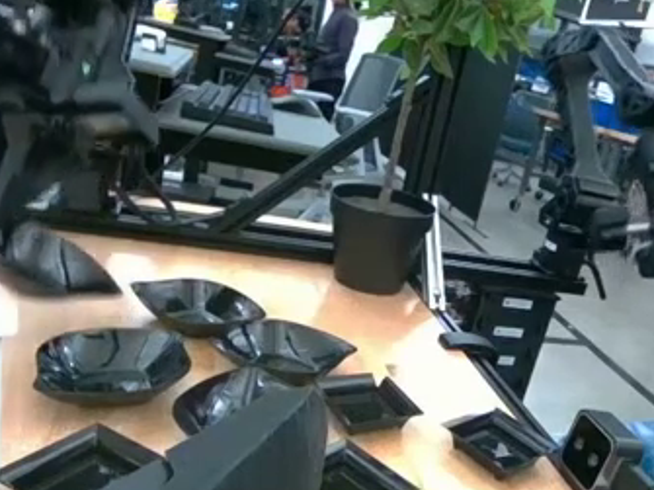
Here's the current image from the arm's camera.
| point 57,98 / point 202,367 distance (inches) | 8.3 |
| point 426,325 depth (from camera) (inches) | 25.7 |
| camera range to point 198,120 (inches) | 45.9 |
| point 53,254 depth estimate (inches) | 21.6 |
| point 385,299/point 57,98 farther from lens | point 385,299 |
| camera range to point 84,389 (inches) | 16.2 |
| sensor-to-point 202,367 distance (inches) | 19.1 |
